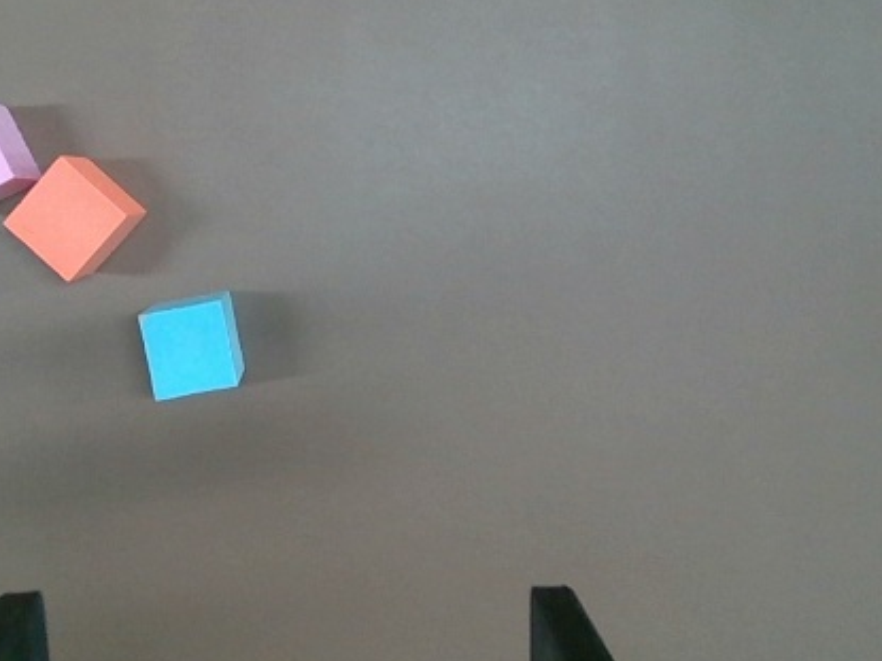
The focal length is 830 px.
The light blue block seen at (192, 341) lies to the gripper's left.
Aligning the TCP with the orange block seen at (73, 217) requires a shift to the left.
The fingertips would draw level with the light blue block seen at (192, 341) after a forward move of 40.0 cm.
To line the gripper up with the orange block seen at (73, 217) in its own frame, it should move 16.8 cm to the left and 7.0 cm up.
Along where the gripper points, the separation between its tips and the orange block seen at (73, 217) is 40.0 cm.
